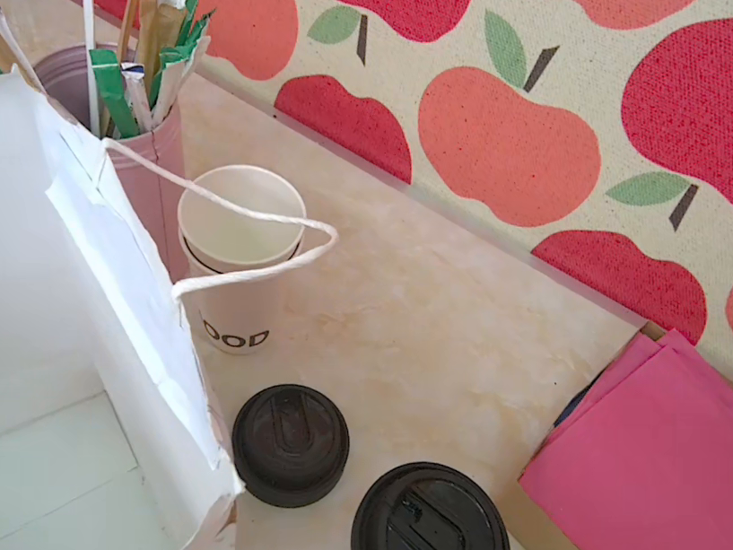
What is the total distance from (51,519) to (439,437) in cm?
29.2

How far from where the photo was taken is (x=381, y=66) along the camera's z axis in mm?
636

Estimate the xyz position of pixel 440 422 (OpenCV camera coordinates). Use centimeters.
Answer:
(6.2, 11.6, 49.6)

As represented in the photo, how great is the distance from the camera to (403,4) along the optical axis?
1.936 ft

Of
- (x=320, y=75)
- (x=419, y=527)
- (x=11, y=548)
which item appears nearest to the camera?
(x=419, y=527)

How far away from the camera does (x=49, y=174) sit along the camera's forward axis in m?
0.309

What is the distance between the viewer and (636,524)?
421 millimetres

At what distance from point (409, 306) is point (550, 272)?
177 millimetres

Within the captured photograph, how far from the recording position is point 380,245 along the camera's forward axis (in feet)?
1.980

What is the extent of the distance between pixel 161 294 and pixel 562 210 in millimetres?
479

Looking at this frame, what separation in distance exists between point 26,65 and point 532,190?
0.454 metres

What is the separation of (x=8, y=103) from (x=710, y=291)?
1.935 ft

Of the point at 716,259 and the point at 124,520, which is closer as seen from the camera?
the point at 124,520

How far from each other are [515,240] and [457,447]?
260 mm

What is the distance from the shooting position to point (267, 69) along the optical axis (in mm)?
707

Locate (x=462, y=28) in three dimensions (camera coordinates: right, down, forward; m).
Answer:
(0.086, -0.207, 0.576)

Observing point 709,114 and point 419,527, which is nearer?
point 419,527

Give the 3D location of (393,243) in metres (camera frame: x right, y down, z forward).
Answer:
(0.026, -0.027, 0.608)

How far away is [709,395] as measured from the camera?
19.63 inches

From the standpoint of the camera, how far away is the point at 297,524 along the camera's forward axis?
0.422 meters

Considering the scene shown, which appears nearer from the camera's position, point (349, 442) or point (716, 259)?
point (349, 442)

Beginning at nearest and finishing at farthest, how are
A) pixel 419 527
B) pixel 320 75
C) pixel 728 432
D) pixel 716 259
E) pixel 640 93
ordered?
pixel 419 527 → pixel 728 432 → pixel 640 93 → pixel 716 259 → pixel 320 75

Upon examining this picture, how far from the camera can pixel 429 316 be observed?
0.560 meters
